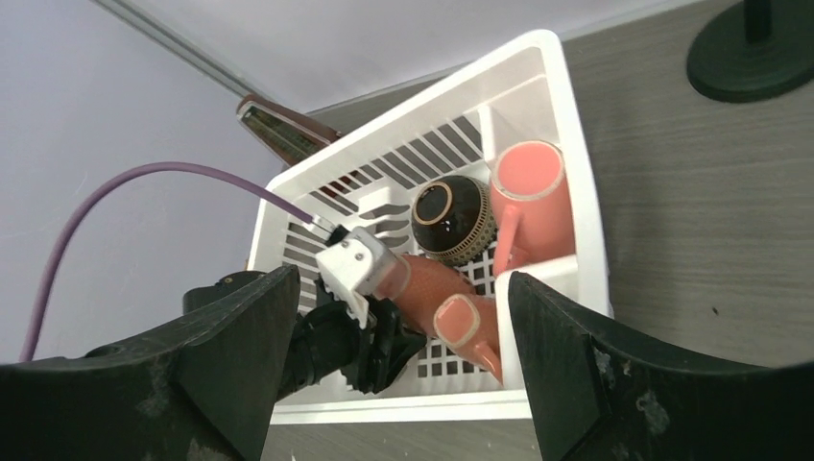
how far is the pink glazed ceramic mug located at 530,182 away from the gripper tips The separation between the fingertips and the pink glazed ceramic mug located at 530,182 measures 20.3 centimetres.
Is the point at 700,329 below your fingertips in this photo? Yes.
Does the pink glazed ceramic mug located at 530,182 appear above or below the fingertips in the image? In the image, the pink glazed ceramic mug located at 530,182 is above the fingertips.
